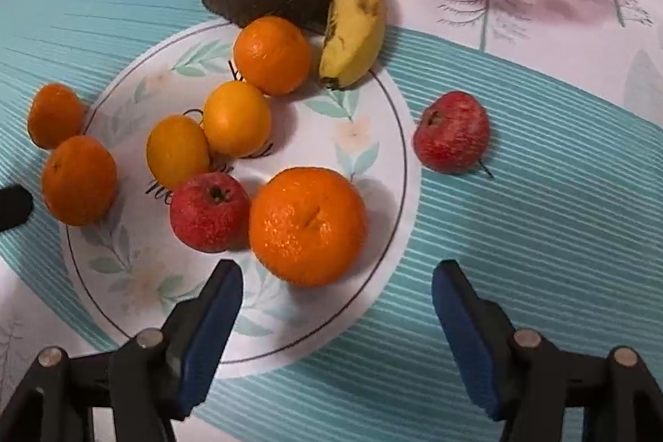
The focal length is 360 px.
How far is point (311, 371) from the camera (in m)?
0.13
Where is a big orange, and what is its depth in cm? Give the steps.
Pixel: (307, 226)
Edges: (308, 166), (308, 287)
Span in the image = 287 - 166 = 121 px
Physical span ≈ 4.4 cm
Depth = focal length * physical span / span in the image = 360 * 4.4 / 121 = 13.1 cm
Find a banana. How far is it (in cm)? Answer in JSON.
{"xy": [353, 9], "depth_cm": 17.3}
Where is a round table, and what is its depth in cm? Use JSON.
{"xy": [634, 207], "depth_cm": 14.9}
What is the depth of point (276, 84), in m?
0.17
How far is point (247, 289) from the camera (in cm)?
15.0
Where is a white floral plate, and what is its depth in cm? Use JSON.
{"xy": [145, 279], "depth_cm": 15.3}
